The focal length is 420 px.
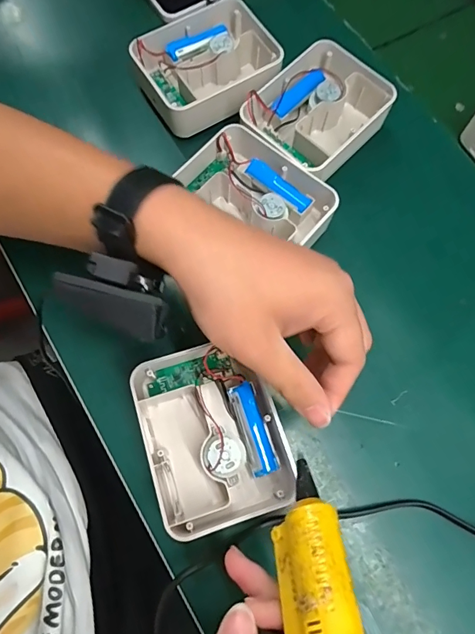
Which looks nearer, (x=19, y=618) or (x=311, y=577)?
(x=311, y=577)

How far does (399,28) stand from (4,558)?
0.66 metres

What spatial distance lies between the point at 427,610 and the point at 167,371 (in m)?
0.26

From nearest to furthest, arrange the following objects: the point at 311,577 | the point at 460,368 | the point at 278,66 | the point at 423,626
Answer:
1. the point at 311,577
2. the point at 423,626
3. the point at 460,368
4. the point at 278,66

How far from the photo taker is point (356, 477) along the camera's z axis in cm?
33.6

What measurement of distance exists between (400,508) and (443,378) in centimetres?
11.3

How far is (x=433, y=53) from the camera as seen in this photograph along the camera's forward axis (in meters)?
0.48

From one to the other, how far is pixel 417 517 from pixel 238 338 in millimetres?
220

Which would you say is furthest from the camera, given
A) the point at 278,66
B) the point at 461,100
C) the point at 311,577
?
the point at 461,100

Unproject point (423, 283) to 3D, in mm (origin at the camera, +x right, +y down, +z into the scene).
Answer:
(168, -31, 379)

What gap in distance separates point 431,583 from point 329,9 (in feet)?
1.92

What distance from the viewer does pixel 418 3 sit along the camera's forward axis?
49.4cm

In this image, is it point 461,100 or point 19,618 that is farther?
point 461,100

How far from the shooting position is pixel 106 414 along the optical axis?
0.36 m

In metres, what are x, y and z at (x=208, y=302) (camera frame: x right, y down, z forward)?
(-0.015, -0.008, 0.222)

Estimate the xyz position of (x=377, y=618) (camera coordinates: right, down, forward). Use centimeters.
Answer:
(10.4, 22.3, 30.9)

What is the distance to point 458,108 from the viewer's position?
0.46 m

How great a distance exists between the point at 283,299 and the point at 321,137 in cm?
27.1

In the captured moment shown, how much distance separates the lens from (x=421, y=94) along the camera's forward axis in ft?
1.50

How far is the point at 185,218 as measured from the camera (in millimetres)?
221

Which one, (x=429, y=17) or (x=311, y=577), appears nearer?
(x=311, y=577)

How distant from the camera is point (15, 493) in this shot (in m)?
0.35

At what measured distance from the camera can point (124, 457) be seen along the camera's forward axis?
0.36 meters
